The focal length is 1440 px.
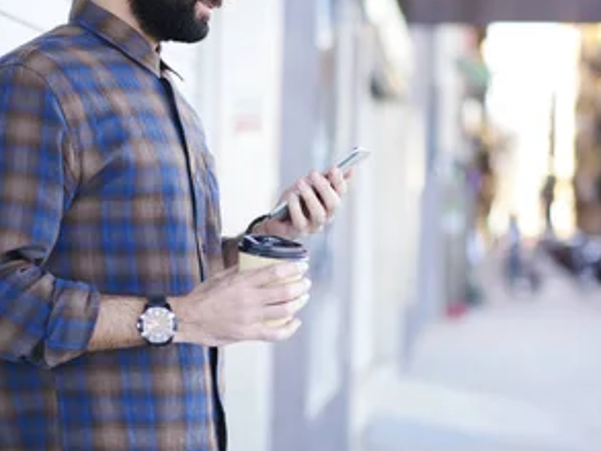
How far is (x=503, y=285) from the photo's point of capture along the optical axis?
44462 mm

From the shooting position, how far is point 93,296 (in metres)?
2.03

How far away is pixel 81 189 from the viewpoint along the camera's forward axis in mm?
2161

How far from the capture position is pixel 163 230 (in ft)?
7.28

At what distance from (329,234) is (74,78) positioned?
6160mm

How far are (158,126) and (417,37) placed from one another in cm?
1849

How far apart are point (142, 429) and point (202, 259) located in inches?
12.6

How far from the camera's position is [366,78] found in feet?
36.2

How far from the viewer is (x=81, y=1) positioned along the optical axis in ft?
7.82

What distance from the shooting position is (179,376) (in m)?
2.23

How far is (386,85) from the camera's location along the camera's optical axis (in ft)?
41.8

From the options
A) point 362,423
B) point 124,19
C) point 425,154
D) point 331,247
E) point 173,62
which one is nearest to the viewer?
point 124,19

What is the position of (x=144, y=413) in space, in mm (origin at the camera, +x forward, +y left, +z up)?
(2179, 237, -286)

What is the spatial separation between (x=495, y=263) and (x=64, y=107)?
65.5 m

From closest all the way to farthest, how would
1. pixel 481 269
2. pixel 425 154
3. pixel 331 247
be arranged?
1. pixel 331 247
2. pixel 425 154
3. pixel 481 269

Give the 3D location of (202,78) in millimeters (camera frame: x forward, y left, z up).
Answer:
(5124, 351, 522)

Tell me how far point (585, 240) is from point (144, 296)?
175 ft

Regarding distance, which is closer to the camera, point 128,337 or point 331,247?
point 128,337

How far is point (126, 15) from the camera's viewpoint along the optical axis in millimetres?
2366

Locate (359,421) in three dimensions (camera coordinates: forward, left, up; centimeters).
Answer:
(1245, -52, -170)

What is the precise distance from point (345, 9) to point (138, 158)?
656 cm

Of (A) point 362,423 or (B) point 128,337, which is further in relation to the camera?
(A) point 362,423

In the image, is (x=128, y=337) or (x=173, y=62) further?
(x=173, y=62)
